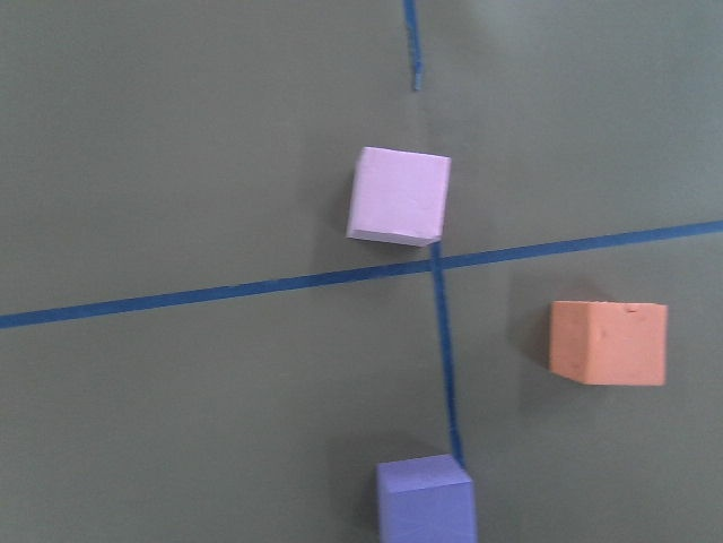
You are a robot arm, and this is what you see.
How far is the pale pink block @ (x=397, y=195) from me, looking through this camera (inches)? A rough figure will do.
15
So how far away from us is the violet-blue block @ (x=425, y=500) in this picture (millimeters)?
358
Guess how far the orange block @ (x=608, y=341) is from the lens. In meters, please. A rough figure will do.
0.38
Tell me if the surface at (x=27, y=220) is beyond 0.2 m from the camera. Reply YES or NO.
YES.
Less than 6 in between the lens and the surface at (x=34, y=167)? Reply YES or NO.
NO.
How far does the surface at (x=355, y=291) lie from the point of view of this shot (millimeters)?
424
